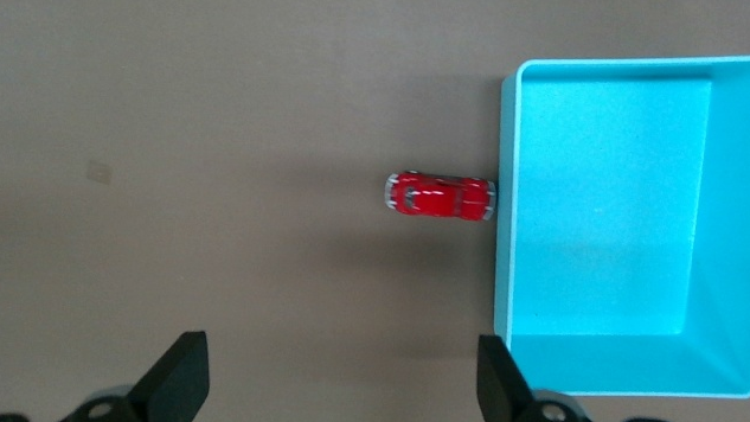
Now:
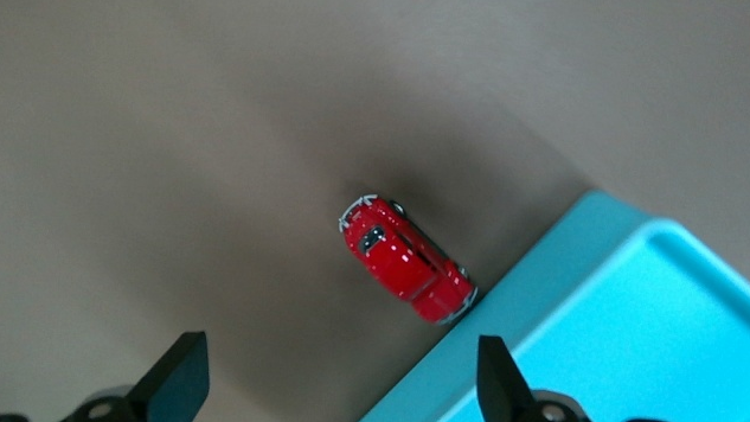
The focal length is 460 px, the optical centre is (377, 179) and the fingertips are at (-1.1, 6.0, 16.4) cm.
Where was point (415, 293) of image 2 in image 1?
[456, 208]
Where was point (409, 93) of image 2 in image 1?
[368, 109]
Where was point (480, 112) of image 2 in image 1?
[411, 88]
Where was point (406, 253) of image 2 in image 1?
[435, 189]
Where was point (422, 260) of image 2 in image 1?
[446, 186]
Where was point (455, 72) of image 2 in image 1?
[383, 79]
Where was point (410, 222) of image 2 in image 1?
[424, 174]
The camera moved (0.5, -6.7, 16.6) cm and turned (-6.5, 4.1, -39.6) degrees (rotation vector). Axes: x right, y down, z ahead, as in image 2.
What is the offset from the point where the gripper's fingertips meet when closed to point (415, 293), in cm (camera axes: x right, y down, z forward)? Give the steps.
In image 1: (456, 208)
Lens distortion: small
Corrected for the turn = (456, 208) rotated by (6.5, -4.1, 39.6) degrees = (406, 192)
Disparity in y = 192 − 293 = -101 px
Pixels from centre = 192 − 179 = 13 px
Depth = (focal length × move down − pixels from centre × move ahead) / disparity = (460 × (-6.7) − 13 × 16.6) / (-101) = (-3082 − 215.8) / (-101) = -3297.8 / (-101) = 32.7 cm
Right of the camera = (x − centre x) × depth / focal length = (415 − 377) × 32.7 / 460 = 2.7 cm
Down from the camera = (y − centre y) × depth / focal length = (293 − 179) × 32.7 / 460 = 8.1 cm
Offset = (right, down, depth) − fingertips = (2.7, 8.1, 32.7) − (-1.1, 6.0, 16.4) = (3.8, 2.1, 16.3) cm
Is that point where the fingertips would close? no
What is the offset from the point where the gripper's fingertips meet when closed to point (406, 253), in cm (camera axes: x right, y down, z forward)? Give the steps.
In image 1: (435, 189)
Lens distortion: small
Corrected for the turn = (435, 189) rotated by (6.5, -4.1, 39.6) degrees = (402, 164)
Disparity in y = 164 − 253 = -89 px
Pixels from centre = 164 − 179 = -15 px
Depth = (focal length × move down − pixels from centre × move ahead) / disparity = (460 × (-6.7) − (-15) × 16.6) / (-89) = (-3082 − (-249)) / (-89) = -2833 / (-89) = 31.8 cm
Right of the camera = (x − centre x) × depth / focal length = (406 − 377) × 31.8 / 460 = 2.0 cm
Down from the camera = (y − centre y) × depth / focal length = (253 − 179) × 31.8 / 460 = 5.1 cm
Offset = (right, down, depth) − fingertips = (2.0, 5.1, 31.8) − (-1.1, 6.0, 16.4) = (3.1, -0.9, 15.4) cm
Is that point where the fingertips would close? no
